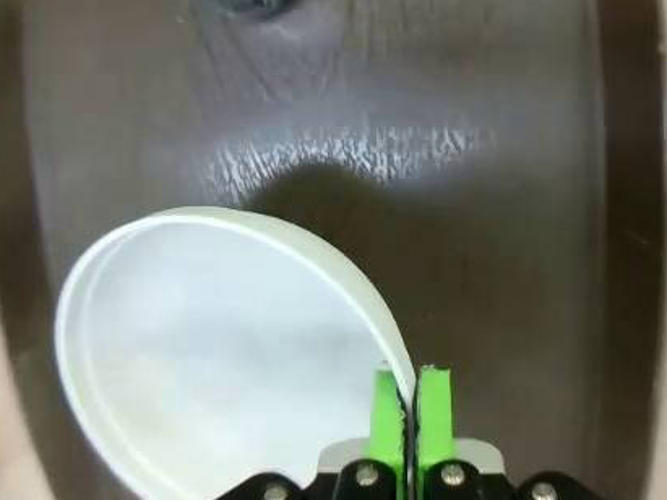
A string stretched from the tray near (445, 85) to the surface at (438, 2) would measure 1.3 inches.
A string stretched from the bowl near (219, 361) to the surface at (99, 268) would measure 1.9 inches.
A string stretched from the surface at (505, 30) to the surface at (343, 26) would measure 2.4 inches.
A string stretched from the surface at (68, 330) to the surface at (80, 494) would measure 6.2 inches.
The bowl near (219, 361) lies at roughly 7.2 inches from the camera.
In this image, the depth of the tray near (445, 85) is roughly 8.4 inches.
